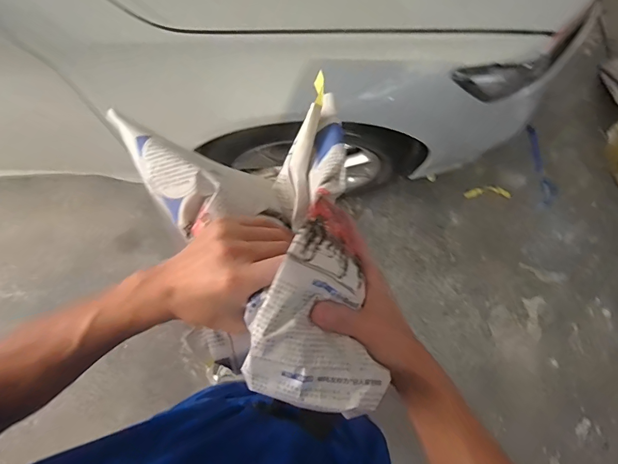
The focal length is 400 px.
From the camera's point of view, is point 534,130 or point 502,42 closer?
point 502,42

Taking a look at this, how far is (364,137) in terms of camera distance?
3.419 ft

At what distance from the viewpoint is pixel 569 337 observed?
4.701 ft

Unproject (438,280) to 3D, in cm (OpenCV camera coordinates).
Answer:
(47.9, 18.1, 148.0)

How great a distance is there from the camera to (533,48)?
0.866 m

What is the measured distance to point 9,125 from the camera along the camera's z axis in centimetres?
115.3

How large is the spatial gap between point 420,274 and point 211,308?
1284mm

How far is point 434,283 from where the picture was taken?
1.477 m

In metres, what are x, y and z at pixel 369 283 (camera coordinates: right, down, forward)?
(0.054, 0.046, 0.359)

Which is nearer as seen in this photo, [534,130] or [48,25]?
[48,25]

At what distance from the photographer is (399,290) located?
1440 millimetres

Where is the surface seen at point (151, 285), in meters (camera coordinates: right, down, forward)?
(-0.130, 0.044, 0.329)

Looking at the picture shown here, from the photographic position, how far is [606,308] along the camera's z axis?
1.532m

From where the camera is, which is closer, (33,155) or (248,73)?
(248,73)

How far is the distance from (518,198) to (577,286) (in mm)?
396

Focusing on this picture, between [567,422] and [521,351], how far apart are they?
0.273 m

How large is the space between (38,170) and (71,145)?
0.155 meters

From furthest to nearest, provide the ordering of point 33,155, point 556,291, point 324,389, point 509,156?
point 509,156, point 556,291, point 33,155, point 324,389

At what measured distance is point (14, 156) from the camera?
128.5cm

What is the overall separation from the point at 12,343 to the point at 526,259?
1.564 meters

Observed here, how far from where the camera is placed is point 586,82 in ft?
5.362

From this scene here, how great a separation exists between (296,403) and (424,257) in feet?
4.249

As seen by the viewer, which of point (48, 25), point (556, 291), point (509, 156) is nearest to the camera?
point (48, 25)
